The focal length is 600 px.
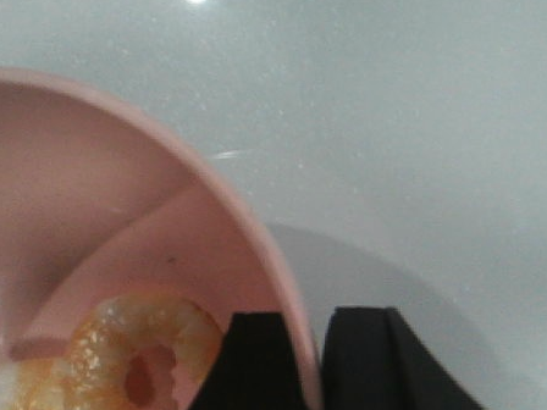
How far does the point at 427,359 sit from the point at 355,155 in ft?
0.296

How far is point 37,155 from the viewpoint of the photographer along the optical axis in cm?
14.8

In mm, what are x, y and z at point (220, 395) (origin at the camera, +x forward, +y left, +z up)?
(89, 8, -28)

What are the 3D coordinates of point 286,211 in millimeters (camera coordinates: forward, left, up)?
(180, -4, -2)

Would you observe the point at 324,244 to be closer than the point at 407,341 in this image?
No

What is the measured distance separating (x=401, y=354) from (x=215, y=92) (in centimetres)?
11.7

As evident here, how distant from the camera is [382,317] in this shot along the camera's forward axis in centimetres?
11.0

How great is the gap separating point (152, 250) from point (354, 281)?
58mm

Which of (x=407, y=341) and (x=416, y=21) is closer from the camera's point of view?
(x=407, y=341)

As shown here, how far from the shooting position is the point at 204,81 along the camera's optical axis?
188 millimetres

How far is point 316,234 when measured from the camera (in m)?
0.178

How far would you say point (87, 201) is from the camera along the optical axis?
15.6cm

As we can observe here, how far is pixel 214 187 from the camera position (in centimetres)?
17.6

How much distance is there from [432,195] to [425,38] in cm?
4.5

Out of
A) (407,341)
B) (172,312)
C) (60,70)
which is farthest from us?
(60,70)

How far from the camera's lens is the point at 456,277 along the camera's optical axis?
0.540 feet

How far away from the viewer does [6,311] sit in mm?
165

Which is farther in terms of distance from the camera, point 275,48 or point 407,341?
point 275,48

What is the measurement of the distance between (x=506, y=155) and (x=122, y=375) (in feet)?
0.382

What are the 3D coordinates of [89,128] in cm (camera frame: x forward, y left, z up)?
(14.4, 4.3, 1.8)

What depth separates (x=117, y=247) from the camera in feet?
0.529

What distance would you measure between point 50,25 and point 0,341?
0.105 m

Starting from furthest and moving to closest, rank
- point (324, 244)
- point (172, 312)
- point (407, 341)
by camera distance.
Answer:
point (324, 244)
point (172, 312)
point (407, 341)
